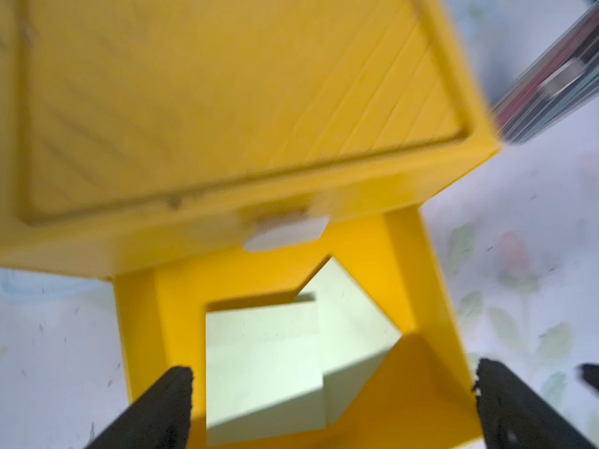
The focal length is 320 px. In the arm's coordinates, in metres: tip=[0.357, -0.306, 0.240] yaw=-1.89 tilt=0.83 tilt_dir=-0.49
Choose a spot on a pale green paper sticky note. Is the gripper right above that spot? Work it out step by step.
Pale green paper sticky note: at (265, 400)
Going straight down, the gripper lands at: (296, 335)
Gap right in the picture ≈ -0.017 m
Gap up in the picture ≈ -0.036 m
Picture right, in the arm's axes = (cos(yaw), sin(yaw)) = (cos(-1.89), sin(-1.89)) = (-0.314, -0.949)
Picture up, in the arm's axes = (-sin(yaw), cos(yaw)) = (0.949, -0.314)
Move = gap right × picture right + gap up × picture up = -0.017 × (-0.314, -0.949) + (-0.036) × (0.949, -0.314) = (-0.029, 0.027) m
Target = tip + move = (0.357, -0.306) + (-0.029, 0.027) = (0.328, -0.279) m
Distance to move = √((-0.029)² + 0.027²) = 0.040 m
Lined up (within 0.02 m)? 0.040 ≥ 0.02, so no
